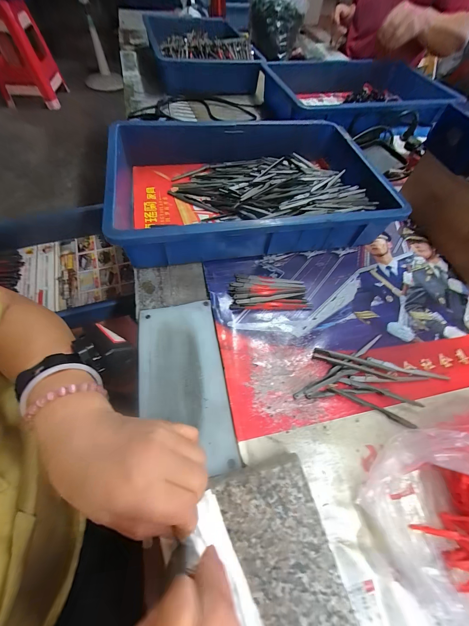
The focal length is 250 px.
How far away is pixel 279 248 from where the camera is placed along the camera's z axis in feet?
1.274

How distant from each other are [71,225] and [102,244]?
88mm

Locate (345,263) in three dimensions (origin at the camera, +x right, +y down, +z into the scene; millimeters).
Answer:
(182, -82, 410)

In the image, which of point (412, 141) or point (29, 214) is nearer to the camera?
point (412, 141)

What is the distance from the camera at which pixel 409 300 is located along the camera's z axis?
1.234 feet

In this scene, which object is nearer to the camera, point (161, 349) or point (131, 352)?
point (131, 352)

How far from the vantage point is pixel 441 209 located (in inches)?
16.91

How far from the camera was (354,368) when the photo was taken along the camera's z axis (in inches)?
12.18

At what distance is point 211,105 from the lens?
0.688 metres

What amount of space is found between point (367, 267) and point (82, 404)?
0.425 meters

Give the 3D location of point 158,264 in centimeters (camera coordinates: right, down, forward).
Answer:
(-11.4, -7.2, 37.5)

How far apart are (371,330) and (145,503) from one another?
0.324 m

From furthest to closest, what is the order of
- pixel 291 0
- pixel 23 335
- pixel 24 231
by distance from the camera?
1. pixel 291 0
2. pixel 24 231
3. pixel 23 335

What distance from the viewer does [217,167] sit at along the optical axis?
48.8 cm

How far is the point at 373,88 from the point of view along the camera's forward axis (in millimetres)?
734

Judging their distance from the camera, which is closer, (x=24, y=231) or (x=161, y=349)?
(x=161, y=349)

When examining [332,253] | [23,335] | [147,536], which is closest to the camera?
[147,536]

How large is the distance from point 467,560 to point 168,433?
0.294 m

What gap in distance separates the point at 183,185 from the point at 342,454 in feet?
1.614

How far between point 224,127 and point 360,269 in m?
0.360

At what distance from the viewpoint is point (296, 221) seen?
1.114 ft

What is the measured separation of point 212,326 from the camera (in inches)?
12.63

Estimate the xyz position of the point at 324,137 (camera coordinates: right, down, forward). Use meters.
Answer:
(0.186, -0.363, 0.517)
